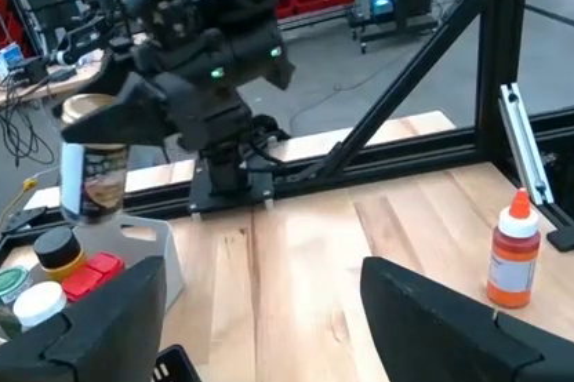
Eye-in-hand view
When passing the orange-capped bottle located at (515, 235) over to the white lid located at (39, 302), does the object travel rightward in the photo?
no

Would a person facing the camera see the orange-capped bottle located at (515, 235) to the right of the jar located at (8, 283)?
no

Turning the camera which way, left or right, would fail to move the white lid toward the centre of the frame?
right

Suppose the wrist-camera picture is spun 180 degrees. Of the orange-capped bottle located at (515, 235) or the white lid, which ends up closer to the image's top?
the white lid

